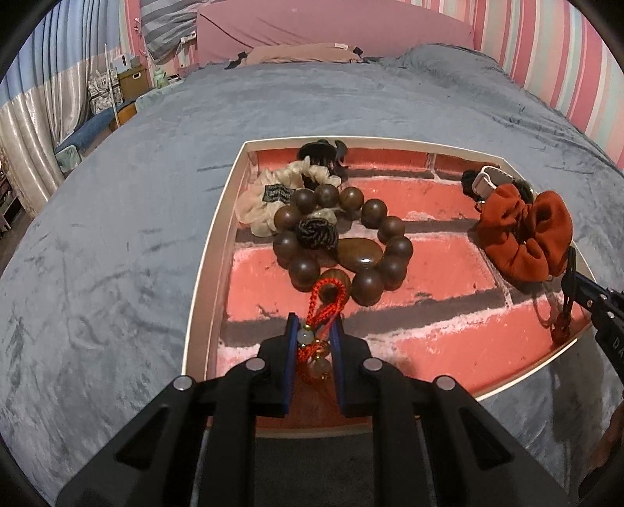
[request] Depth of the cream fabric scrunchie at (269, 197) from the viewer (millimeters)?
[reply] Roughly 180 mm from the viewpoint.
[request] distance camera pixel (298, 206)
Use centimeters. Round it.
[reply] Around 16 cm.
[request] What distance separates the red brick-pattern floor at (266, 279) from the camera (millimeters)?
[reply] That's 152 mm.
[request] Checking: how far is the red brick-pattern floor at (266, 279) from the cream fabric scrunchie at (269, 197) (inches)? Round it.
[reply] Straight line: 3 in.
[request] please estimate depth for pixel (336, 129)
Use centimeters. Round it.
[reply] It's about 31 cm away.
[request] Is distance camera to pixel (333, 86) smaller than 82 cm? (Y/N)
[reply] Y
